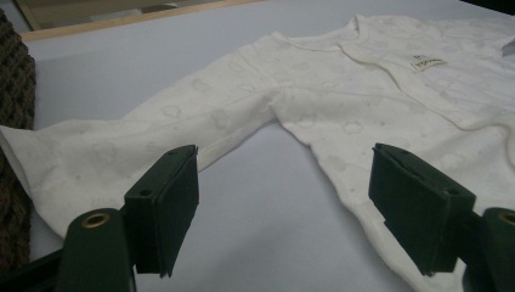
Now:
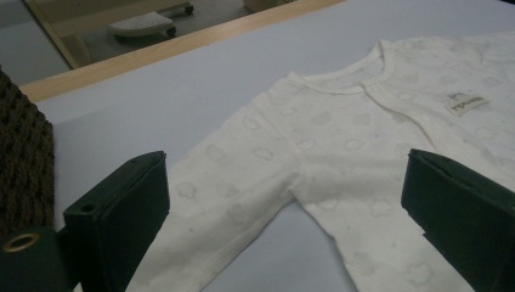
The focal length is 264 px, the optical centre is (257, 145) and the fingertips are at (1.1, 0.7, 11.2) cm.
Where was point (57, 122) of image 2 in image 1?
[40, 59]
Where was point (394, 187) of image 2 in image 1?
[364, 111]
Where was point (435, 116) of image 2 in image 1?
[401, 66]
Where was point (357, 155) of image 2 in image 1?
[332, 91]
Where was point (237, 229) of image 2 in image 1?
[220, 132]
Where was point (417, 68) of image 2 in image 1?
[387, 38]
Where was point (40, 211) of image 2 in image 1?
[21, 112]
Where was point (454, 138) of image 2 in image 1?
[417, 82]
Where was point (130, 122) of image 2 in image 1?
[115, 61]
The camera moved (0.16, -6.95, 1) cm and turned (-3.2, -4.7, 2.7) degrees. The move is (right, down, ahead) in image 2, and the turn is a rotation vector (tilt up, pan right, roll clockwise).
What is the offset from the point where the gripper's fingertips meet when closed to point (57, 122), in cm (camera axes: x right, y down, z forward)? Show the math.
In image 1: (40, 59)
Lens distortion: small
With the camera's turn undone = (40, 59) rotated by (3.2, 4.7, -2.7) degrees = (67, 58)
Parallax in y = 58 - 122 = -64 px
Pixels from centre = 58 - 145 = -87 px
Depth = (focal length * move down - pixels from centre * move ahead) / parallax = (264 * (-6.95) - (-87) * 1) / (-64) = (-1834.8 - (-87)) / (-64) = -1747.8 / (-64) = 27.3 cm
Right of the camera: about -20.9 cm
Down from the camera: about -2.4 cm
From the fingertips = (right, down, depth) - fingertips = (-20.9, -2.4, 27.3) - (1.1, 0.7, 11.2) = (-22.0, -3.1, 16.1) cm
Between the fingers? no
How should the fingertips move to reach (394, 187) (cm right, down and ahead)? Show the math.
In image 1: (364, 111)
Lens distortion: small
With the camera's turn undone = (364, 111) rotated by (3.2, 4.7, -2.7) degrees = (389, 89)
Parallax in y = 89 - 187 = -98 px
Pixels from centre = 89 - 145 = -56 px
Depth = (focal length * move down - pixels from centre * move ahead) / parallax = (264 * (-6.95) - (-56) * 1) / (-98) = (-1834.8 - (-56)) / (-98) = -1778.8 / (-98) = 18.2 cm
Right of the camera = (x - centre x) * depth / focal length = (394 - 257) * 18.2 / 264 = 9.4 cm
Down from the camera = (y - centre y) * depth / focal length = (187 - 145) * 18.2 / 264 = 2.9 cm
From the fingertips = (right, down, depth) - fingertips = (9.4, 2.9, 18.2) - (1.1, 0.7, 11.2) = (8.3, 2.2, 7.0) cm
Between the fingers? no
